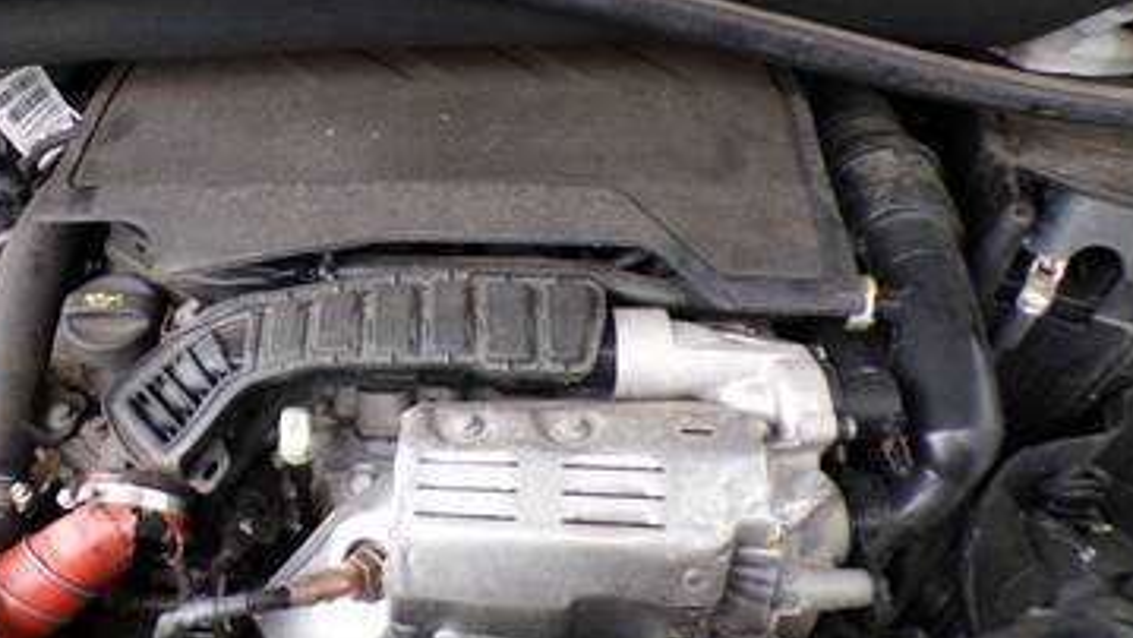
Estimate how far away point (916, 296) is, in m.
0.657
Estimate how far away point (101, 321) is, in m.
0.659
